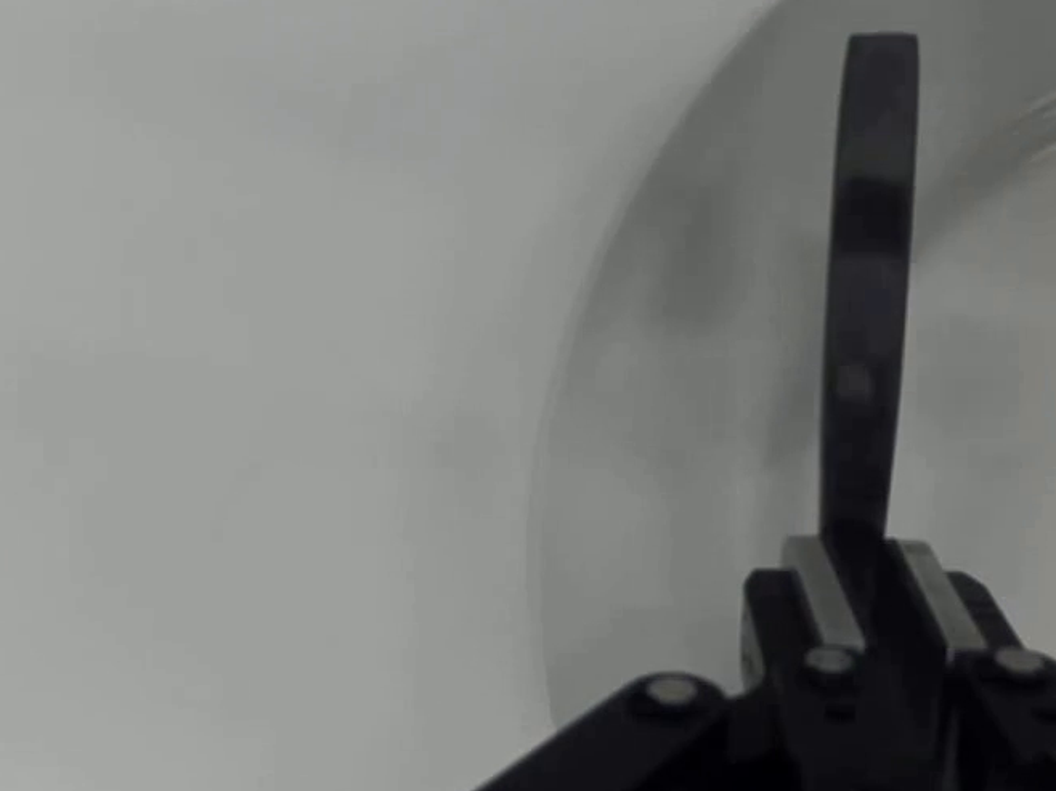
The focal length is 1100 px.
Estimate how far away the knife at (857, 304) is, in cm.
16.5
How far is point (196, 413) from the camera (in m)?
0.22
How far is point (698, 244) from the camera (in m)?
0.21
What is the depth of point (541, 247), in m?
0.21
